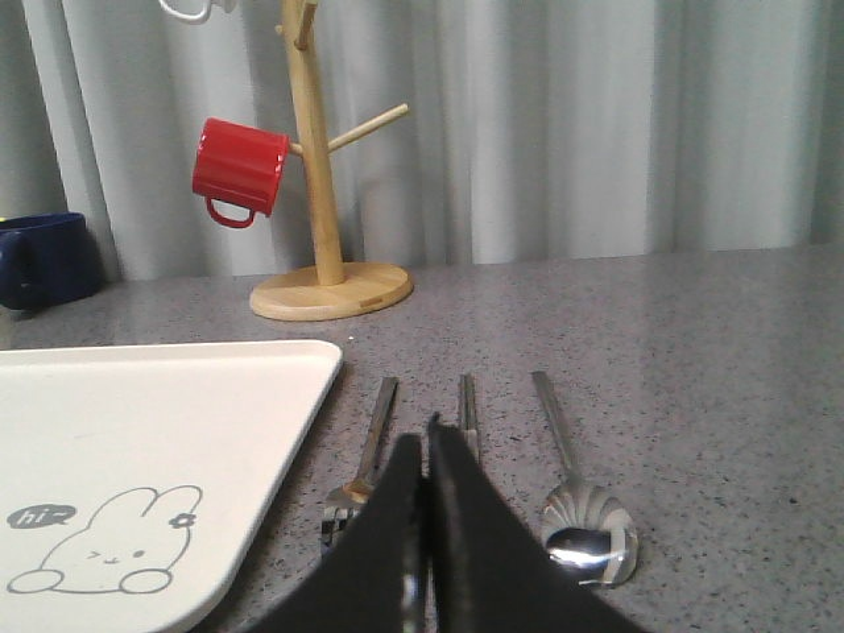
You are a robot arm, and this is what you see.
Q: lateral offset of the fork at 344,501 from the end effector's fingertips. I need it in inches. left 1.4
How much up or down, in gripper terms, separates the jaws' aim from the spoon at 590,537? I need it in inches. down 4.0
In the wrist camera image, does the gripper need to move up or down to point straight at the fork at 344,501? down
fingertips to the white plate at 148,455 under 5 inches? Nope
From the fingertips, how far forward (along the gripper axis) is the fork at 344,501? I need it in inches. 5.1
Test item: indicate whether the spoon at 590,537 is located left or right of the gripper. right
